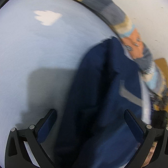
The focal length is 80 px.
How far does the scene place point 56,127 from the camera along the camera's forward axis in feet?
0.334

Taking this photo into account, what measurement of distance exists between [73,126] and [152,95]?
922 mm

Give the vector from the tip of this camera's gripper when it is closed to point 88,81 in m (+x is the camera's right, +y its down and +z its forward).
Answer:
(-0.003, -0.044, 0.002)

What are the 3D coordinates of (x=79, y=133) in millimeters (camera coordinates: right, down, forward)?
(-8, 74, 102)

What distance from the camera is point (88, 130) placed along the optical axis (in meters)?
0.107

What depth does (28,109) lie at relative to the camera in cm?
8.6

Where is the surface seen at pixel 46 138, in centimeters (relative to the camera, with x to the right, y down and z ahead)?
(-5.7, 7.9, 8.7)

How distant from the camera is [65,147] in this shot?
88 millimetres

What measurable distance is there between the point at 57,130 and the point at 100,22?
43.1 centimetres

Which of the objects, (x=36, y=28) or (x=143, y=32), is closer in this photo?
(x=36, y=28)

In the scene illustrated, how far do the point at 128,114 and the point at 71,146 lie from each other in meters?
0.097

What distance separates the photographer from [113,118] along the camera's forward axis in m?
0.110

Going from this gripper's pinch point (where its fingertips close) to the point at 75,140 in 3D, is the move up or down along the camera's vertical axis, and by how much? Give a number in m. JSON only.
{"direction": "down", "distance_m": 0.044}

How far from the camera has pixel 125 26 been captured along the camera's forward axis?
0.984 feet

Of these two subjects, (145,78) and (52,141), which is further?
(145,78)

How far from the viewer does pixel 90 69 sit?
0.138 m

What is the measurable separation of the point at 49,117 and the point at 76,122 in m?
0.041

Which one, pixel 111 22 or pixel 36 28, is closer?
pixel 36 28

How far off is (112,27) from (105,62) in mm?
349

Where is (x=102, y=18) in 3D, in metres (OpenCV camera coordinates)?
(0.087, -0.352, 0.314)

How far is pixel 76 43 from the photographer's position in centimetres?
16.9

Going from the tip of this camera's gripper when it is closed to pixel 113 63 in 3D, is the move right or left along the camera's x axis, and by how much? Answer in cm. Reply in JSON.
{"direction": "right", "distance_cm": 3.9}

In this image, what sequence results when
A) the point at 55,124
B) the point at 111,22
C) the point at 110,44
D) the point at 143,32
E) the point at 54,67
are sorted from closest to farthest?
the point at 55,124 < the point at 54,67 < the point at 110,44 < the point at 111,22 < the point at 143,32

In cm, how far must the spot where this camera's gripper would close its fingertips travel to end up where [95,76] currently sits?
5.4

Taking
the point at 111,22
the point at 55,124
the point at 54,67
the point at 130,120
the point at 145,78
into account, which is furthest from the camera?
the point at 145,78

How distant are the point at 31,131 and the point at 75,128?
0.215ft

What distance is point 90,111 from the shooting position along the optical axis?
114 millimetres
